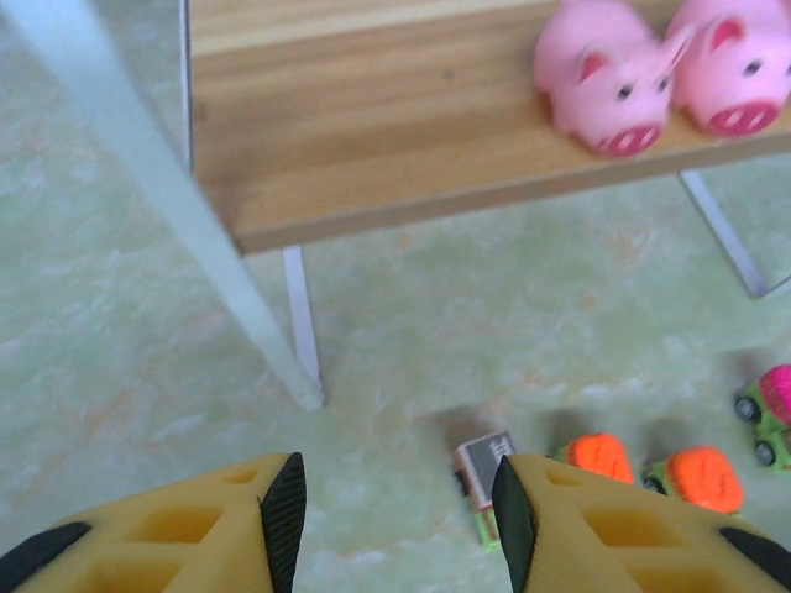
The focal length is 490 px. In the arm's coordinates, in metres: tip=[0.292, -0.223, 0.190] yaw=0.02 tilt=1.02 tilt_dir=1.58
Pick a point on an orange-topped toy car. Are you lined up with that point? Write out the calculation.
Orange-topped toy car: pixel (698, 476)
Spot straight below the gripper: (396, 520)
Offset right in the image ≈ 0.138 m
Offset up in the image ≈ 0.017 m
Image right, in the arm's axes = (cos(yaw), sin(yaw)) = (cos(0.02), sin(0.02)) = (1.000, 0.020)
Image up, in the arm's axes = (-sin(yaw), cos(yaw)) = (-0.020, 1.000)
Move = offset right × image right + offset up × image up = 0.138 × (1.000, 0.020) + 0.017 × (-0.020, 1.000) = (0.138, 0.020) m
New position = tip + move = (0.292, -0.223) + (0.138, 0.020) = (0.430, -0.203) m
Length of the move = √(0.138² + 0.020²) = 0.139 m
Lined up (within 0.02 m)? 0.139 ≥ 0.02, so no
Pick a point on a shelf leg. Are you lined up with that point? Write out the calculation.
Shelf leg: pixel (739, 258)
Spot straight below the gripper: (396, 520)
Offset right in the image ≈ 0.219 m
Offset up in the image ≈ 0.156 m
Image right, in the arm's axes = (cos(yaw), sin(yaw)) = (cos(0.02), sin(0.02)) = (1.000, 0.020)
Image up, in the arm's axes = (-sin(yaw), cos(yaw)) = (-0.020, 1.000)
Move = offset right × image right + offset up × image up = 0.219 × (1.000, 0.020) + 0.156 × (-0.020, 1.000) = (0.216, 0.160) m
New position = tip + move = (0.292, -0.223) + (0.216, 0.160) = (0.508, -0.063) m
Length of the move = √(0.216² + 0.160²) = 0.269 m
Lined up (within 0.02 m)? 0.269 ≥ 0.02, so no
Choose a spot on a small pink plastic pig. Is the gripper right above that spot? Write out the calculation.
Small pink plastic pig: pixel (602, 67)
Spot straight below the gripper: (396, 520)
Offset right in the image ≈ 0.052 m
Offset up in the image ≈ 0.095 m
Image right, in the arm's axes = (cos(yaw), sin(yaw)) = (cos(0.02), sin(0.02)) = (1.000, 0.020)
Image up, in the arm's axes = (-sin(yaw), cos(yaw)) = (-0.020, 1.000)
Move = offset right × image right + offset up × image up = 0.052 × (1.000, 0.020) + 0.095 × (-0.020, 1.000) = (0.050, 0.096) m
New position = tip + move = (0.292, -0.223) + (0.050, 0.096) = (0.342, -0.127) m
Length of the move = √(0.050² + 0.096²) = 0.108 m
Lined up (within 0.02 m)? 0.108 ≥ 0.02, so no
